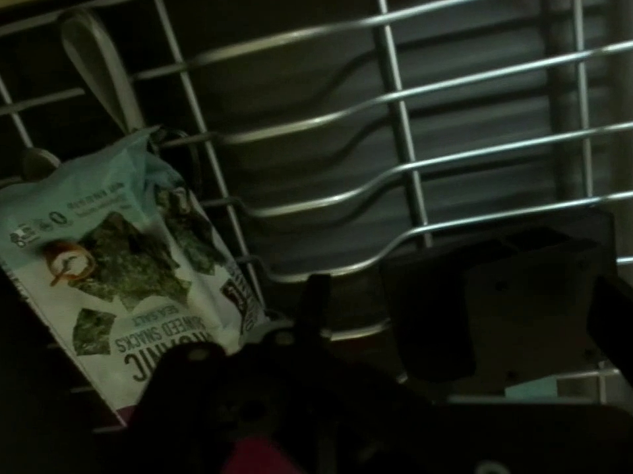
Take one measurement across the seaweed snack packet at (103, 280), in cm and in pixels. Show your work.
Real size ≈ 8.4 cm
Edge pixels: (41, 321), (205, 214)
Apparent size = √((205 − 41)² + (321 − 214)²) = 196 px
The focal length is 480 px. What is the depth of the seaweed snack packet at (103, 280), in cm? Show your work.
Depth = focal length × real size / apparent size = 480 × 8.4 / 196 = 20.6 cm
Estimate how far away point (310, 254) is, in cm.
25.1
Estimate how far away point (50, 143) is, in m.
0.232
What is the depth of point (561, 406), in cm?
9.5
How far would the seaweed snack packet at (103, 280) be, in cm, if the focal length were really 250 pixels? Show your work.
Depth = focal length × real size / apparent size = 250 × 8.4 / 196 = 10.7 cm
